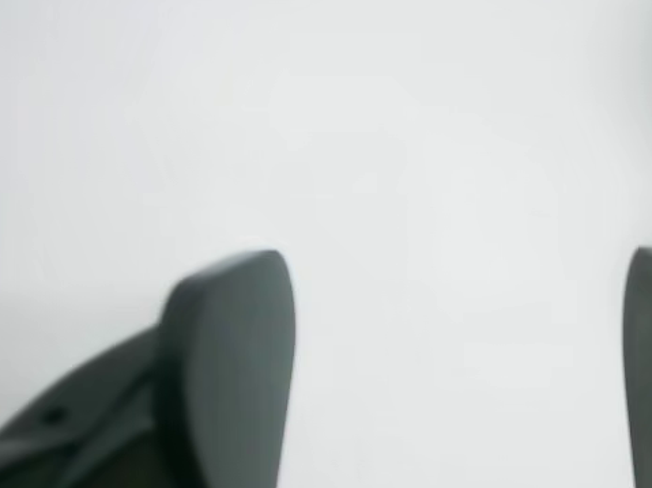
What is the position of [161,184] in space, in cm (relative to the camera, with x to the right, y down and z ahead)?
(-5.7, -2.0, 29.2)

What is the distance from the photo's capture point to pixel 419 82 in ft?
0.786

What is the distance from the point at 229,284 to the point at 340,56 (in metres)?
0.170

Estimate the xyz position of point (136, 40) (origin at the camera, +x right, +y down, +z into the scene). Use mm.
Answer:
(-64, -71, 295)

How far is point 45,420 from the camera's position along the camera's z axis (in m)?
0.085

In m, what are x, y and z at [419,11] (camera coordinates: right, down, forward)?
(0.030, -0.071, 0.239)

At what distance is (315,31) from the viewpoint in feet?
0.848

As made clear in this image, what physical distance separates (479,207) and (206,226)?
0.339ft

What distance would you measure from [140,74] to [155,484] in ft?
0.758

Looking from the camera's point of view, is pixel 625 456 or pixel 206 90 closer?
pixel 625 456

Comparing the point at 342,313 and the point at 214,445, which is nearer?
the point at 214,445

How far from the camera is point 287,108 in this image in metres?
0.264

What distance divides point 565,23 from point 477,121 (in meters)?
0.038

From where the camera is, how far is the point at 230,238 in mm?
276

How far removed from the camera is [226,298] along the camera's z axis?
0.097 meters

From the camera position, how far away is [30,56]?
0.320 metres

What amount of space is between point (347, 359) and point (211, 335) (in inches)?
6.49

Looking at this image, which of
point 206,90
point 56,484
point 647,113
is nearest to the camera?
point 56,484

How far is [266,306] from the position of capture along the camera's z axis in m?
0.110

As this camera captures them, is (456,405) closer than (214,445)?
No

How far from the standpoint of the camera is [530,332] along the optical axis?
0.221 meters

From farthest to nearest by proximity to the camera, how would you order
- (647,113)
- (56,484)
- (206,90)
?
1. (206,90)
2. (647,113)
3. (56,484)

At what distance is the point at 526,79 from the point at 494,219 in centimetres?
4.2
